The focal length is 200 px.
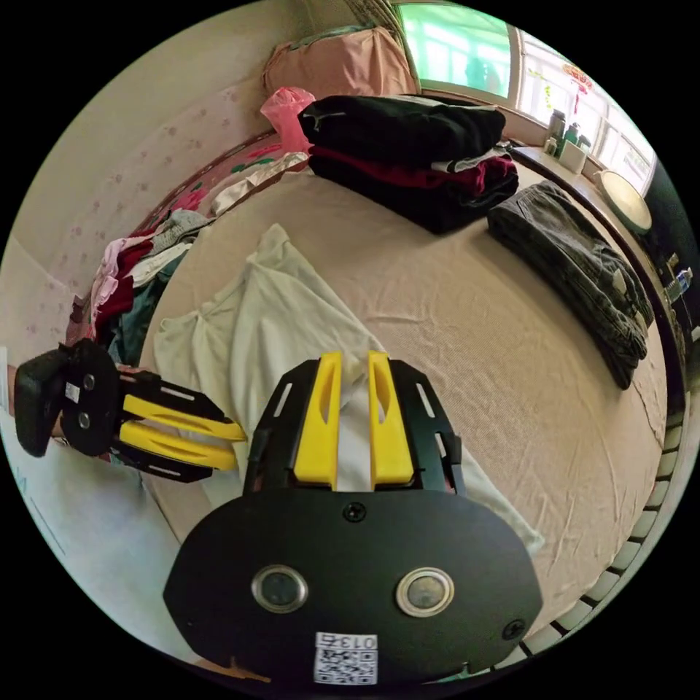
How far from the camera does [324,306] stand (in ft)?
0.747

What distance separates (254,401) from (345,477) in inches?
4.67

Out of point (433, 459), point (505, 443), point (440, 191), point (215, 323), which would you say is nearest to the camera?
point (433, 459)

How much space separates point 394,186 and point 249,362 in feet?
1.015

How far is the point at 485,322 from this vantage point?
7.84 inches

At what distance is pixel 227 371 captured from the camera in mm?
217

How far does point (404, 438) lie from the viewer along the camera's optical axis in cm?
6.9

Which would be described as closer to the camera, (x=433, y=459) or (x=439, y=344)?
(x=433, y=459)

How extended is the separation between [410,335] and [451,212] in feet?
0.604

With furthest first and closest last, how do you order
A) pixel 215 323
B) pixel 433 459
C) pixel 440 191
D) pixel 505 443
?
pixel 215 323 → pixel 440 191 → pixel 505 443 → pixel 433 459

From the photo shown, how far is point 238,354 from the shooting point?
0.722ft

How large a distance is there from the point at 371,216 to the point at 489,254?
182 millimetres

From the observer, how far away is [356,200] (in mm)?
287

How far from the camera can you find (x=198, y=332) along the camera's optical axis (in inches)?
9.49

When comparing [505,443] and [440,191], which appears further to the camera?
[440,191]

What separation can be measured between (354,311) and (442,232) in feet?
0.579

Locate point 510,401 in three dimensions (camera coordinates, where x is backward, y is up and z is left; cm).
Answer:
(-17.1, -4.7, -16.6)

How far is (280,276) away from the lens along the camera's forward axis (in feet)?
0.828

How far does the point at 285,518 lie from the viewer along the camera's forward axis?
0.042 meters

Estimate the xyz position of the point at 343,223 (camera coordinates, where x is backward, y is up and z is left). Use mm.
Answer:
(-271, 199, 11)

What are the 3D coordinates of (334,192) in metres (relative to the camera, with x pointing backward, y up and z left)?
(-0.304, 0.300, 0.031)

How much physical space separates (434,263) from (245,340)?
0.254 m

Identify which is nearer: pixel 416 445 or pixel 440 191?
pixel 416 445
